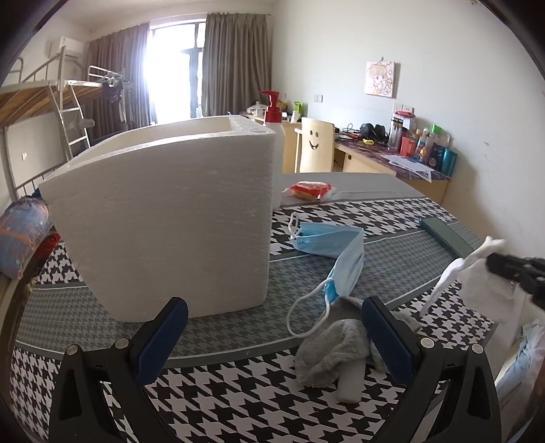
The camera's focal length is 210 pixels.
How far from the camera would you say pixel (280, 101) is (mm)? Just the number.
2779

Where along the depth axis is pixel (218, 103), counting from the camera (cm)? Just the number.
291.2

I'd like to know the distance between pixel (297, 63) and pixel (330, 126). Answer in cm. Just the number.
203.3

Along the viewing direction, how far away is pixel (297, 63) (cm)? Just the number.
203.8

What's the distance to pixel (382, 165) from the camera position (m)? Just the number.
0.716

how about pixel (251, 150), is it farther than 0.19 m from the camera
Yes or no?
No

